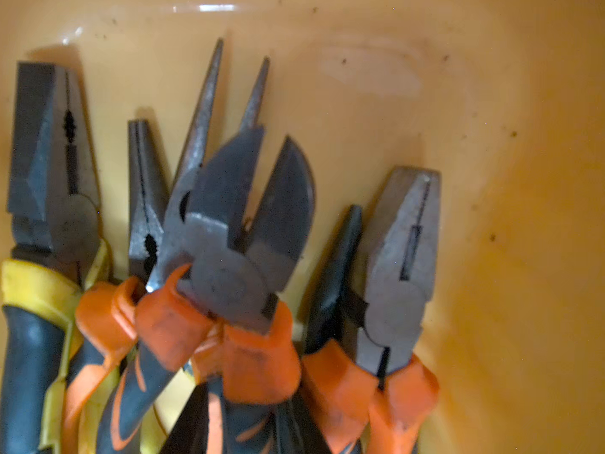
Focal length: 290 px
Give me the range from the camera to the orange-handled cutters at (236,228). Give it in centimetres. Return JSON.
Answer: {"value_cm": 6.8}
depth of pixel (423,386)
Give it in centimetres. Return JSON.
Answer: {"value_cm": 9.4}
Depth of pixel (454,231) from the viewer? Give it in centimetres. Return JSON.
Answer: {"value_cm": 9.6}
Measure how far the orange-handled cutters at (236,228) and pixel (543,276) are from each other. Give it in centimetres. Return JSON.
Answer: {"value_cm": 7.2}
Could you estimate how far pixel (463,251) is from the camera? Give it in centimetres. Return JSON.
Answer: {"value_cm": 9.6}
